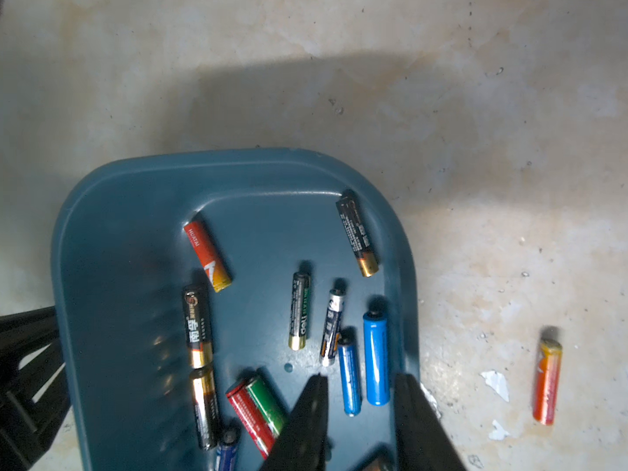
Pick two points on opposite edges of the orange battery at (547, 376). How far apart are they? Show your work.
True size ≈ 4.5 cm
Endpoints: (542, 424), (551, 339)
Size in the image = √((551 - 542)² + (424 - 339)²) = 85 px
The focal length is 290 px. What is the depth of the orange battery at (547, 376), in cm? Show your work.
Depth = focal length · true size / size in the image = 290 · 4.5 / 85 = 15.4 cm
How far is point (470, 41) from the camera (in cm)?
15.3
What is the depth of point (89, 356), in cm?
13.8
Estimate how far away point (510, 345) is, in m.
0.17
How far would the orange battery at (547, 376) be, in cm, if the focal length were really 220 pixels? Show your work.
Depth = focal length · true size / size in the image = 220 · 4.5 / 85 = 11.6 cm
